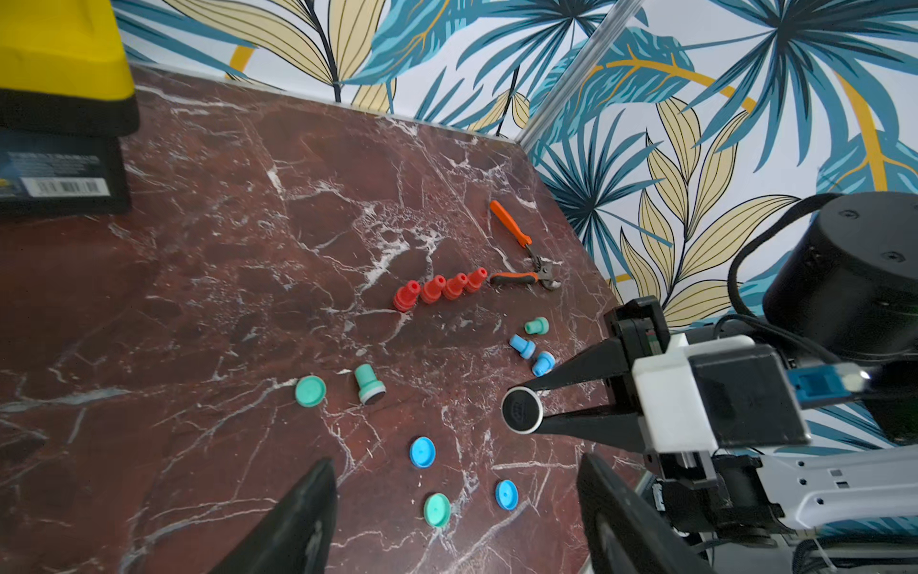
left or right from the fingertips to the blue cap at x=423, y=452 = left
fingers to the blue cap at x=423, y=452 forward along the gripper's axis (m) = 0.166
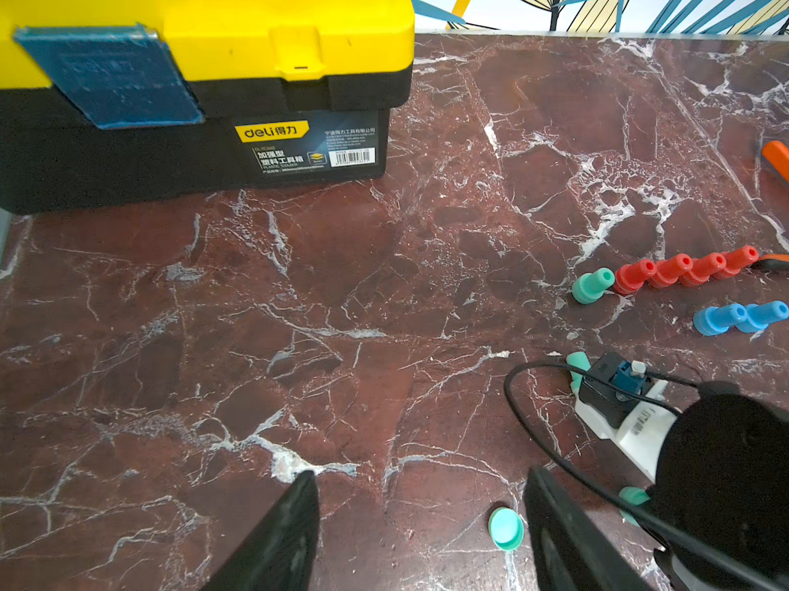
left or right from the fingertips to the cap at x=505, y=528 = right
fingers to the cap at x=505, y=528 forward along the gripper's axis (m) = 0.093
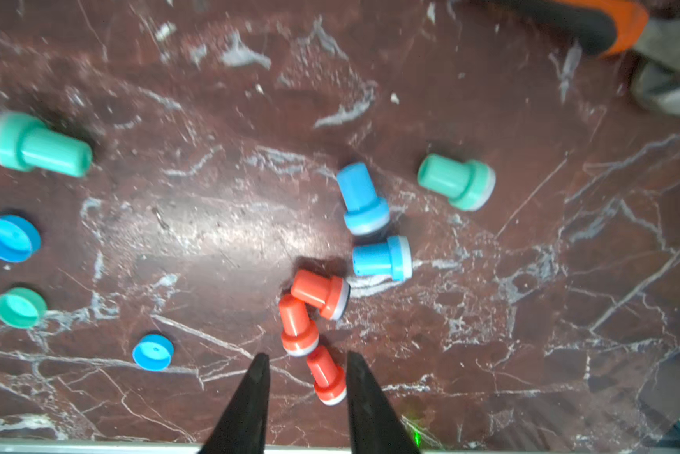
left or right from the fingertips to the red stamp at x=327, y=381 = right
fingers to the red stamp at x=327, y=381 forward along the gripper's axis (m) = 0.063
